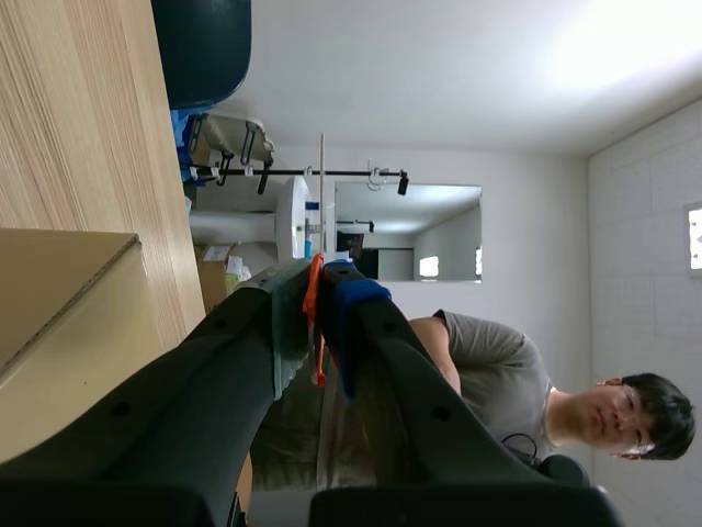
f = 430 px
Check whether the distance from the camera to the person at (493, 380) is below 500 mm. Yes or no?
no
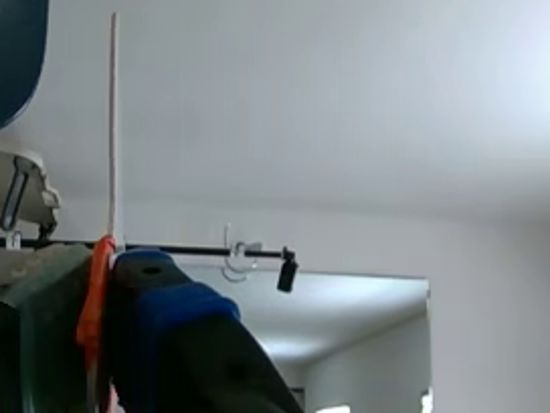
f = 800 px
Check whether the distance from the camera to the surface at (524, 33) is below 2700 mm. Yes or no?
yes
